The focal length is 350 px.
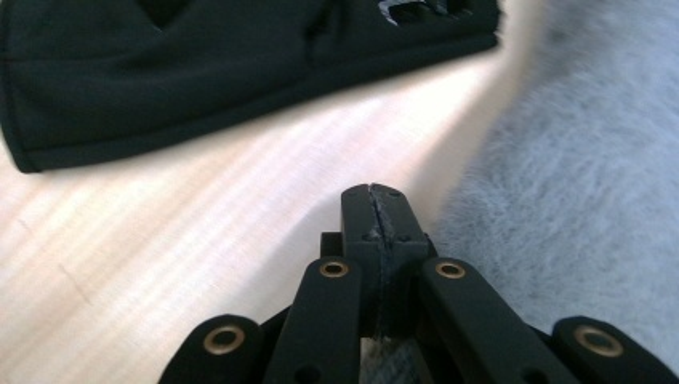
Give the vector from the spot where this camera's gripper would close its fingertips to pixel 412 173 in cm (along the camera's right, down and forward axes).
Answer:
(1.5, -1.4, 0.4)

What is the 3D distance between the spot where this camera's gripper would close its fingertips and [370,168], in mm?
17

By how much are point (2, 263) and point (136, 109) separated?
0.07 meters

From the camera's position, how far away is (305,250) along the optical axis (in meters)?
0.12

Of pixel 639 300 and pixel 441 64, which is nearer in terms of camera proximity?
pixel 639 300

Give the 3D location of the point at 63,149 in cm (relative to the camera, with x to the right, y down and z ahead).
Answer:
(-9.7, -1.5, 12.1)

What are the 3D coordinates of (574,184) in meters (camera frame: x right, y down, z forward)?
(0.063, -0.002, 0.093)

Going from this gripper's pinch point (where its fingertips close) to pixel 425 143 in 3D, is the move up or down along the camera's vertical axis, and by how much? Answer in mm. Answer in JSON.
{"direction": "up", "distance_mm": 24}

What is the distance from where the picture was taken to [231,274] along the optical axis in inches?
4.53

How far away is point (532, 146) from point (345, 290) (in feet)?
0.23

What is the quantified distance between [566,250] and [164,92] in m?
0.13

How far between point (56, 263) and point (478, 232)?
0.14m

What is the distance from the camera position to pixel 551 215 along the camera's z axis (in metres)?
0.09

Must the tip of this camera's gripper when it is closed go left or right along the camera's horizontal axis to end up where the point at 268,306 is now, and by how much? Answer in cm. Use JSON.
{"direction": "left", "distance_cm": 3.3}

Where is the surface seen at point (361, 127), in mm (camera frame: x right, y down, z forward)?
(8, -23, 123)

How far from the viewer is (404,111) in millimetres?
123

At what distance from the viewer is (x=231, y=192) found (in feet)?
0.40

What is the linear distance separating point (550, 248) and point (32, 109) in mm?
172

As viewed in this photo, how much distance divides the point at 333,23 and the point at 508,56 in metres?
0.06

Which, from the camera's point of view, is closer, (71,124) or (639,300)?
(639,300)

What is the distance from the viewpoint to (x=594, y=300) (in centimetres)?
8.7

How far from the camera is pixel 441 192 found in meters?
0.11

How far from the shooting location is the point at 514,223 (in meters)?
0.09

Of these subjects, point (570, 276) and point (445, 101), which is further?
point (445, 101)

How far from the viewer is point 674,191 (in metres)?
0.11
